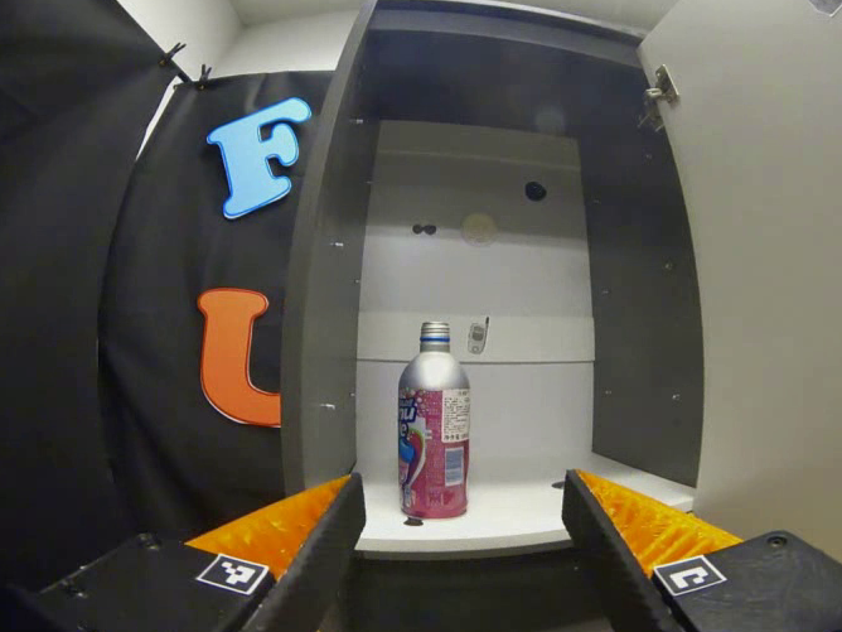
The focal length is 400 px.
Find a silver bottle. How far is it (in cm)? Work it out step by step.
Position in the image: (432, 389)
Edges: (399, 419), (468, 420)
Size in pixels = sqrt((468 - 399)**2 + (420 - 419)**2) = 69 px
True size ~ 5.8 cm
Distance from the camera = focal length * true size / size in pixels = 400 * 5.8 / 69 = 33.6 cm
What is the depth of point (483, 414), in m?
0.55
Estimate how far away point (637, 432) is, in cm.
45.3
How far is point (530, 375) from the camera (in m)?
0.57
